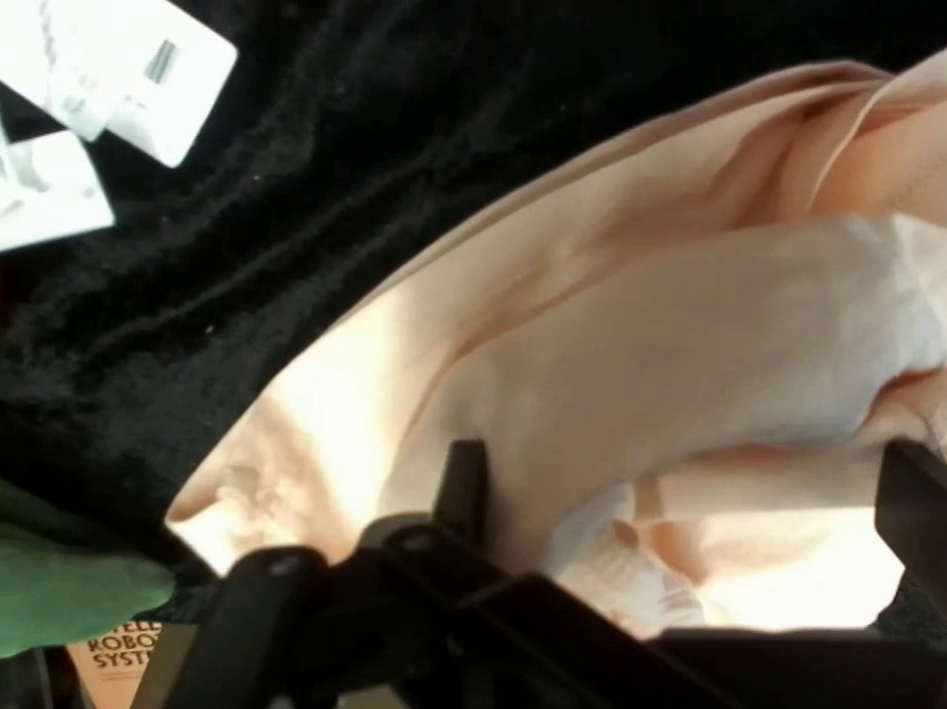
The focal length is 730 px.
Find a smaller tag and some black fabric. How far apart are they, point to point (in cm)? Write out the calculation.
Smaller tag: pixel (10, 216), depth ≈ 15.4 cm
Black fabric: pixel (403, 106), depth ≈ 17.5 cm
Gap in the image plane ≈ 8.4 cm
Depth gap = 17.5 - 15.4 = 2.1 cm
Straight-line distance = √(gap in the image plane² + depth gap²) = √(8.4² + 2.1²) = 8.7 cm
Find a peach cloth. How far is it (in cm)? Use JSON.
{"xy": [715, 313], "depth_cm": 15.2}
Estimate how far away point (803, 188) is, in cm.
16.7
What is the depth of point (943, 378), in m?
0.156
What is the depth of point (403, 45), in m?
0.167
